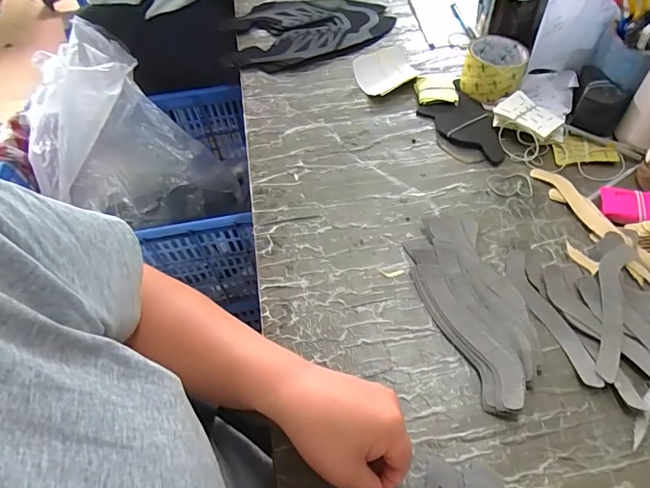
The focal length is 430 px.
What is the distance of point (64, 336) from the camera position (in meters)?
0.23

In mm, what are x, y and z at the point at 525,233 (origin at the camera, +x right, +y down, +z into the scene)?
(236, -13, 492)

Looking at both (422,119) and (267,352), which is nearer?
(267,352)

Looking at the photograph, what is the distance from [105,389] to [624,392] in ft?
1.36

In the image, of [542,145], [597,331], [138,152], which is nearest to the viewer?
[597,331]

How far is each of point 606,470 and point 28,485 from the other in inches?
15.87

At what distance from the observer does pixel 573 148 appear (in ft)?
1.84

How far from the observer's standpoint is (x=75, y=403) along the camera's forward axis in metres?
0.22

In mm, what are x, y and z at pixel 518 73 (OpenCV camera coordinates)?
(276, -242, 595)

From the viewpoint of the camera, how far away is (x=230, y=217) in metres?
0.78

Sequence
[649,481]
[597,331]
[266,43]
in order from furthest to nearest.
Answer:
[266,43] > [597,331] > [649,481]

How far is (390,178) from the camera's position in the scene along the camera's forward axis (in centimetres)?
55.8

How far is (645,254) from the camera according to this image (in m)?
0.45

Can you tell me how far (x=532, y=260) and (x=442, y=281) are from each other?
0.10 m

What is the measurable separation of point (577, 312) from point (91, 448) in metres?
0.42

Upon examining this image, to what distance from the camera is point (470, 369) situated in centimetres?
41.0

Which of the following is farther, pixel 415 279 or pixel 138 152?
pixel 138 152

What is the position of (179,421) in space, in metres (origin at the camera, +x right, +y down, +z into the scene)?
(-0.087, 0.108, 0.270)

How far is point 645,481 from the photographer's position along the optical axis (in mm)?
342

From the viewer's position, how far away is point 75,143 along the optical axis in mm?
849

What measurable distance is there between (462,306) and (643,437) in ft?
0.61

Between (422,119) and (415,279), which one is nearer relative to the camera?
(415,279)

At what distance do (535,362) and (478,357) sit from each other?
0.05 meters
